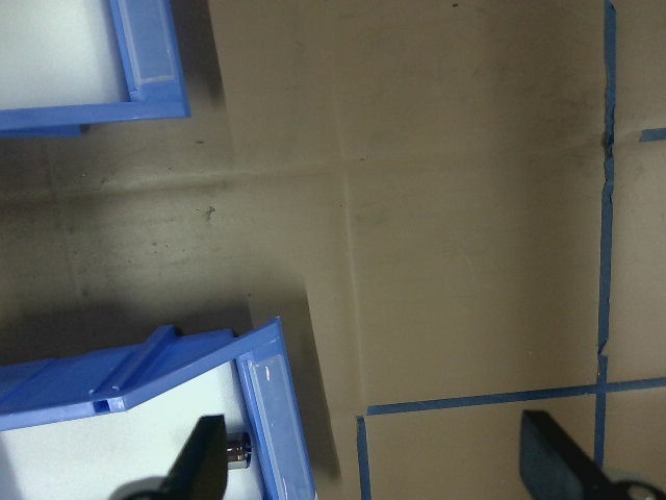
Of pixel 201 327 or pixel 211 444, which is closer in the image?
pixel 211 444

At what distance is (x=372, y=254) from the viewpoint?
42.8 centimetres

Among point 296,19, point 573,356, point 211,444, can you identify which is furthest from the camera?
point 573,356

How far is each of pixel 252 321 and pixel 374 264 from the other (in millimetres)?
122

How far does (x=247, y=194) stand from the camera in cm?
41.3

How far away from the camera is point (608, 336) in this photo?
45.1 cm

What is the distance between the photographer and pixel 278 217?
41.8 cm

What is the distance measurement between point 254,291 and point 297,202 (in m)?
0.09

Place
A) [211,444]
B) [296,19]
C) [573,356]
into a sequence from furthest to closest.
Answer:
[573,356]
[296,19]
[211,444]

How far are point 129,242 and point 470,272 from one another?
0.30m

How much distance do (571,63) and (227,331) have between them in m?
0.37

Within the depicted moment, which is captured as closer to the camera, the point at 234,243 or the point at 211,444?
the point at 211,444

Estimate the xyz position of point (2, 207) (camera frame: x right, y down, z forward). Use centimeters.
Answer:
(-29.1, -3.6, 41.7)

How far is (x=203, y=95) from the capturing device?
0.40 m

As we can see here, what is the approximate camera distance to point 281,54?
389mm

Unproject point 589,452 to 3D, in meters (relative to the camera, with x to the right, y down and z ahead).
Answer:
(0.251, 0.202, 0.478)

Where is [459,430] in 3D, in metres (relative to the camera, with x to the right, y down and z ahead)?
(0.120, 0.178, 0.472)

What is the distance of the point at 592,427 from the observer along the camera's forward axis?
0.47m

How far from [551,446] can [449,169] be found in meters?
0.32

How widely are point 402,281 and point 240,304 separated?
14.7cm

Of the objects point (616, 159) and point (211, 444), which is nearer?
point (211, 444)

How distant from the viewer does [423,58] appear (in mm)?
393

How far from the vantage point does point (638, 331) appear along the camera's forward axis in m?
0.45
